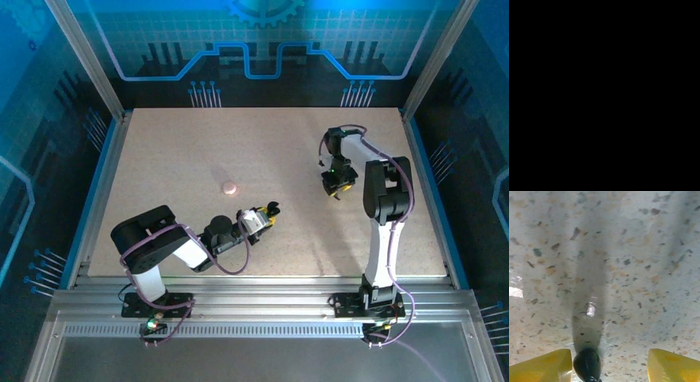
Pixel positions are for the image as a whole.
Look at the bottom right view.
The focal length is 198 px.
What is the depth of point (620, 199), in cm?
6.3
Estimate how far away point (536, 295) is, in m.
0.080
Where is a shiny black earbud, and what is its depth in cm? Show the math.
Pixel: (587, 365)
Endpoints: (574, 368), (600, 367)
Size in pixels = √((600 - 574)² + (368 - 367)²) = 26 px
True size ≈ 1.3 cm
Distance = focal length · true size / size in pixels = 198 · 1.3 / 26 = 9.9 cm
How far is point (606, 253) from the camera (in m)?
0.073
